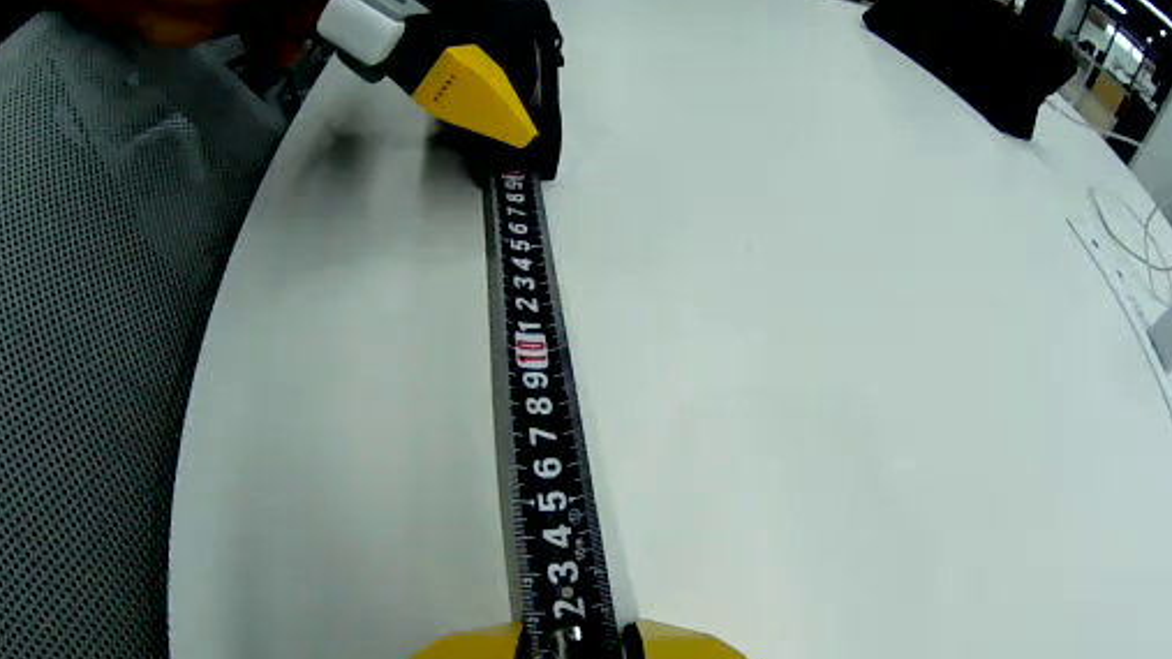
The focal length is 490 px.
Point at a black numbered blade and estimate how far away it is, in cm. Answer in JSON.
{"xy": [553, 532], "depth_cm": 12.3}
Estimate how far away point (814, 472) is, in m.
0.145
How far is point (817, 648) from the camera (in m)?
0.119
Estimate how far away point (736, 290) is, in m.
0.180
